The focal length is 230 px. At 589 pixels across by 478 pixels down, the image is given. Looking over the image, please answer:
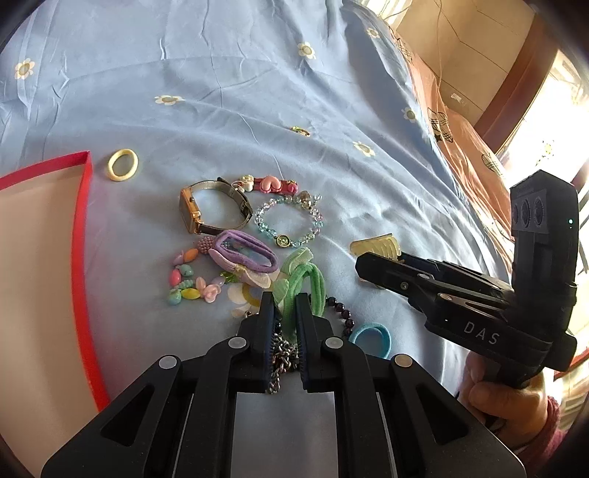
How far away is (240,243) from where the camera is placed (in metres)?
0.167

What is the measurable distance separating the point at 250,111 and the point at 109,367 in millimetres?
356

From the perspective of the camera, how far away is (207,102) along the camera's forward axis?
0.288 meters

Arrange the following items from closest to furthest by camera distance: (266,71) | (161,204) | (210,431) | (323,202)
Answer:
(210,431) < (161,204) < (323,202) < (266,71)

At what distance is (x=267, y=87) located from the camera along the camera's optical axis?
0.358 meters

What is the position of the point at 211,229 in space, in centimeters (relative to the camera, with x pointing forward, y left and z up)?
(16.8, 5.5, 1.0)

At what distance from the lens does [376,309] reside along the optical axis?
0.178 metres

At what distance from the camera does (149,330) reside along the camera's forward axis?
4.64 inches

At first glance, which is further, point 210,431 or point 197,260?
point 197,260

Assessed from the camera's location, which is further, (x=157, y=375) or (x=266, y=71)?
(x=266, y=71)

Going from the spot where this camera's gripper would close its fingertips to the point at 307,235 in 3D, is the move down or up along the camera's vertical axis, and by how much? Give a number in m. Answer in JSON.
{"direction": "up", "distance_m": 0.041}

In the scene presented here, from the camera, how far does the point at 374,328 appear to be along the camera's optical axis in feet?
0.528

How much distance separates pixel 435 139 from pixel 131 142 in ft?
3.362

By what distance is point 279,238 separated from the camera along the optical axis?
191 millimetres

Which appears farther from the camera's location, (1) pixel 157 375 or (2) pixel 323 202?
(2) pixel 323 202

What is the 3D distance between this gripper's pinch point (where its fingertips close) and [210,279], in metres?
0.058

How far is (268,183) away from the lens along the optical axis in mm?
215

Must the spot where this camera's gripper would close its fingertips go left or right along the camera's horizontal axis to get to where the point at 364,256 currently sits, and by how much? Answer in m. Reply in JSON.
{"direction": "right", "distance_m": 0.056}

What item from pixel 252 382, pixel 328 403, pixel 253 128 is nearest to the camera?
pixel 252 382

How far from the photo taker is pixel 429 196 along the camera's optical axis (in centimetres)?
33.9

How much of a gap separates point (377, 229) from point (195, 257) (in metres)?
0.190

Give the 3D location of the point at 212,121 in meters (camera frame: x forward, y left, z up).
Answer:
(0.254, 0.091, 0.155)

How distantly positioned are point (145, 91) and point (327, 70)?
40.3 cm

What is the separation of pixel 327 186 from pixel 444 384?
0.831ft

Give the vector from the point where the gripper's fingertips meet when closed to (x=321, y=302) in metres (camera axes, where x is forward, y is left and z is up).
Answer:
(0.002, -0.023, -0.002)

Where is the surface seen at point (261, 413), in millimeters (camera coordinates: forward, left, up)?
(108, 13, -103)
